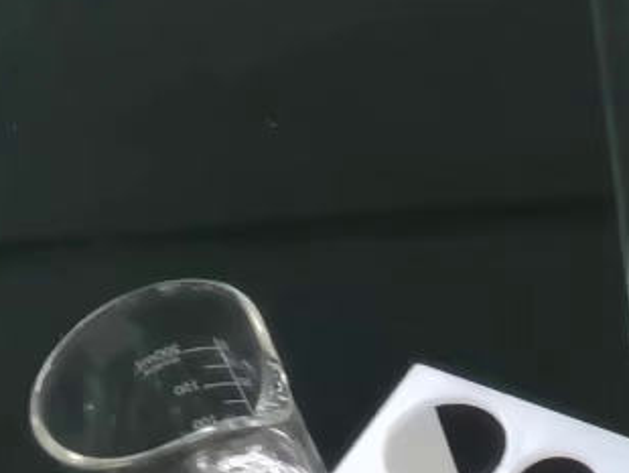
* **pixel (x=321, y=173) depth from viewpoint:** 55.5 cm
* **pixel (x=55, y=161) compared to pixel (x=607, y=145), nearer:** Pixel (x=607, y=145)
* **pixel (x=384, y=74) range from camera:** 60.0 cm
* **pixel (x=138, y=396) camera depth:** 39.0 cm
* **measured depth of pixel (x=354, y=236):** 51.7 cm
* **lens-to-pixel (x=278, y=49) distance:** 64.5 cm
